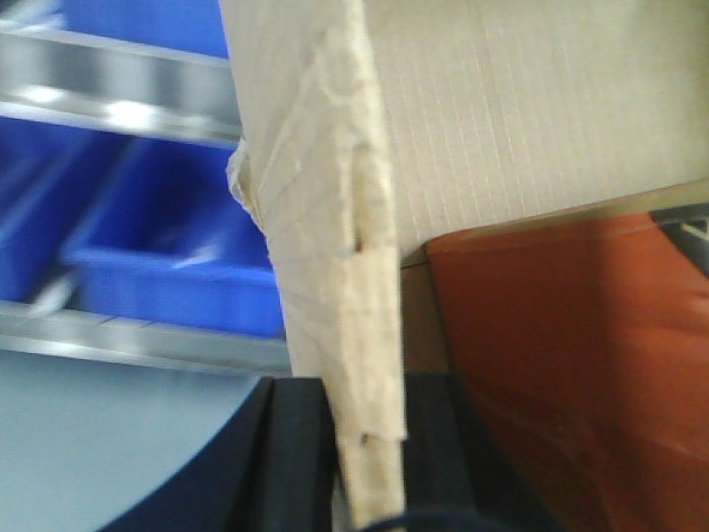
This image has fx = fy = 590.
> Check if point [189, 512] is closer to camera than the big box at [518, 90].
yes
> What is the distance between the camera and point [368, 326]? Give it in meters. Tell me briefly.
In this image, the depth of point [368, 326] is roughly 0.080m.
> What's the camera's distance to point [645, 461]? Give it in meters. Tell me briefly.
The distance from the camera to point [645, 461] is 0.148m.
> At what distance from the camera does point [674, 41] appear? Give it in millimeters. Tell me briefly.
From the viewpoint of this photo, point [674, 41] is 295mm away.
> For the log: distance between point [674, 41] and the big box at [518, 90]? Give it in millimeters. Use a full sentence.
In the real scene, point [674, 41] and the big box at [518, 90] are separated by 86mm, point to point.
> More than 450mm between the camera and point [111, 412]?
yes
